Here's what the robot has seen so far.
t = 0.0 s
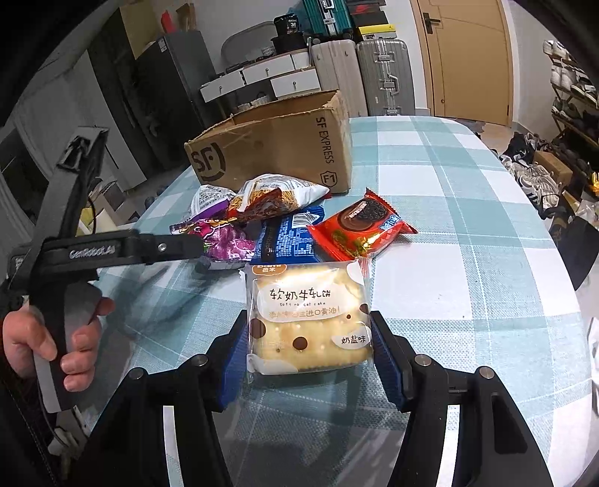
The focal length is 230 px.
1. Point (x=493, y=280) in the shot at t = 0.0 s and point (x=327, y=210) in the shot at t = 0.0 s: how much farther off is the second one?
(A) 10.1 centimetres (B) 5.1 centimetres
A
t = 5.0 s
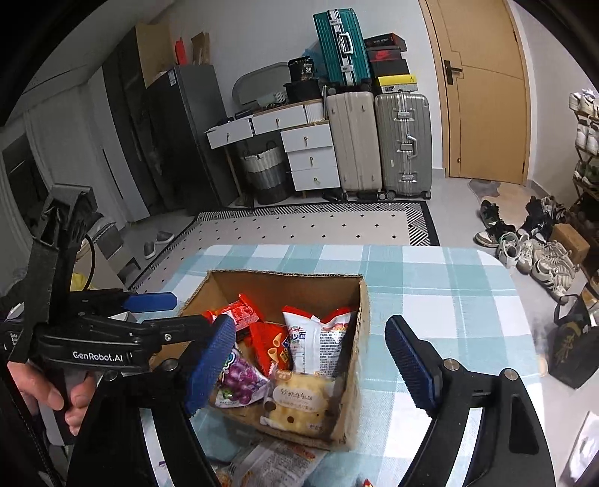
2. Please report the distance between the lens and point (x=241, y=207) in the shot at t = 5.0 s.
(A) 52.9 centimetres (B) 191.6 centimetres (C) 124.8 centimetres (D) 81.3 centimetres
B
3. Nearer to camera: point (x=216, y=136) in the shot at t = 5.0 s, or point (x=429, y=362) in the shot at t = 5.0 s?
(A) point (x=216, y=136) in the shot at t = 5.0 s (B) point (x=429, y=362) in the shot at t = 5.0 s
B
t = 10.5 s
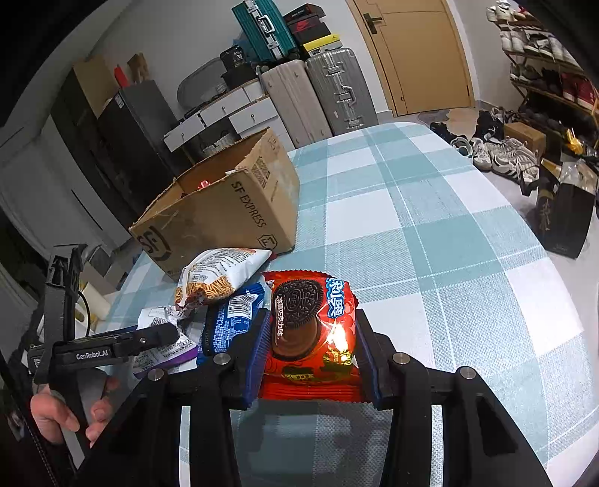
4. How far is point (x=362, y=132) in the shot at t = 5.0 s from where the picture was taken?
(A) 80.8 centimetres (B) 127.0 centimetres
B
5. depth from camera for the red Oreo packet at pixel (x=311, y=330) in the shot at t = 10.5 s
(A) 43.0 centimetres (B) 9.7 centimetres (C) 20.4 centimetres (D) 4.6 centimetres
B
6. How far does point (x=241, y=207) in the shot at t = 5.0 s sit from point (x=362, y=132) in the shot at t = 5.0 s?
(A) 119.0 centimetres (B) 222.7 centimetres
A
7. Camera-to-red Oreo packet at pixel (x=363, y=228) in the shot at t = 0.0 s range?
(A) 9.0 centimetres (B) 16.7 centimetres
B
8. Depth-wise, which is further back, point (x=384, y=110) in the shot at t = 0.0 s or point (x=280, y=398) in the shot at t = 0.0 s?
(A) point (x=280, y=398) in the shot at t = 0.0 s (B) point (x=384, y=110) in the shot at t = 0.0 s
B
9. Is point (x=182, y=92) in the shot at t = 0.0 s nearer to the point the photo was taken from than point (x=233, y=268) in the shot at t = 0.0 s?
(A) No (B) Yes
A
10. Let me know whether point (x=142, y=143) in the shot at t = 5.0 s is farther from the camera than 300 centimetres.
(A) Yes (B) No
B
